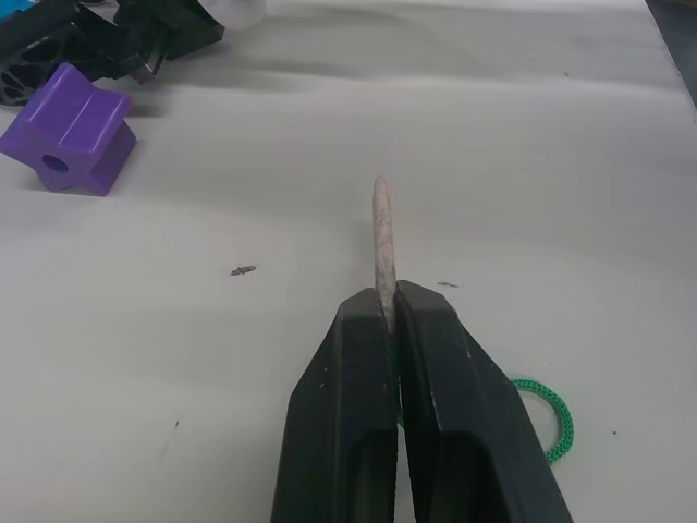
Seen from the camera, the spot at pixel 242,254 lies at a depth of 12.7 cm.
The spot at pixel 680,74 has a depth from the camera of 18.8 cm.
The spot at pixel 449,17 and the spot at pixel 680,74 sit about 10.7 cm from each other.
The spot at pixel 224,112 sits 16.9 cm from the camera.
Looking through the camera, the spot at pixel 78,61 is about 15.5 cm away.
